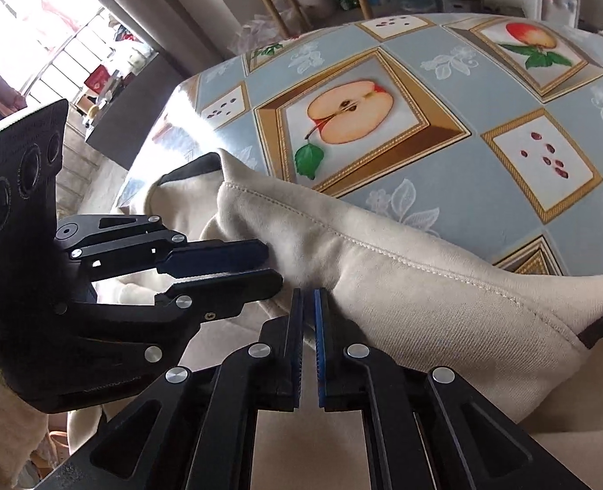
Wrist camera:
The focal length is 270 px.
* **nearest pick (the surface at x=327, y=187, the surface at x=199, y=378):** surface at x=199, y=378
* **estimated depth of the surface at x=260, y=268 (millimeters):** 152
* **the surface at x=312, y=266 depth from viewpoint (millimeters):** 130
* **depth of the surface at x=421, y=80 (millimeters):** 165
